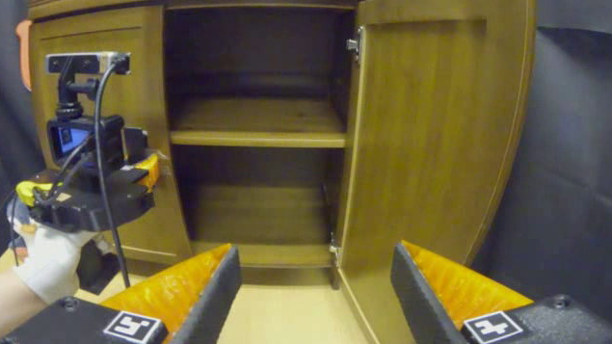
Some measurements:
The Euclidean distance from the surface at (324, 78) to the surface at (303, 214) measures 14.4 inches.
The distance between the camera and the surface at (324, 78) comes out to 27.2 inches.
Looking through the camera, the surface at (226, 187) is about 31.2 inches away.
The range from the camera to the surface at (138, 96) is 15.2 inches.
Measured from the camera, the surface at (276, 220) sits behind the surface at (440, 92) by 18.2 inches.
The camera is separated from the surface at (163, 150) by 16.9 inches.
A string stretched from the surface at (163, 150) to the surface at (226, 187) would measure 14.6 inches.
